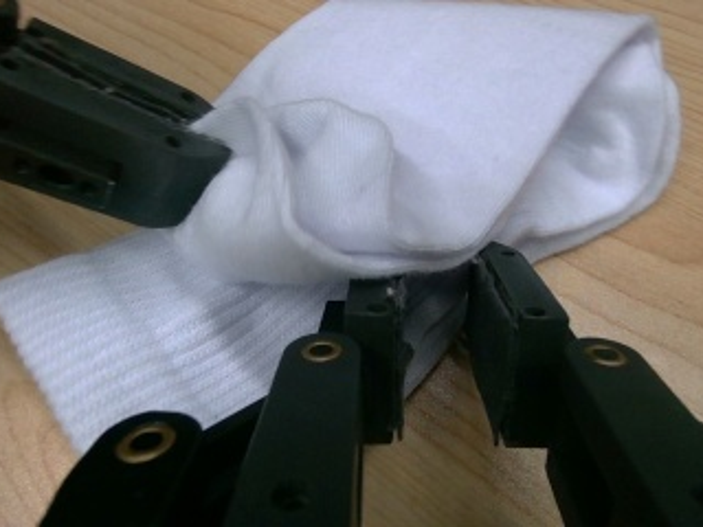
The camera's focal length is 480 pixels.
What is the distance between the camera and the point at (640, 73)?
about 95mm

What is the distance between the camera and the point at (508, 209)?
about 90mm

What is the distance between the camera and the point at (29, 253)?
about 133mm

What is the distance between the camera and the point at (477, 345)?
about 84mm

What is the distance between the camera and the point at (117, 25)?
about 178mm

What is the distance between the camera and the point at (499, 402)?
about 73mm

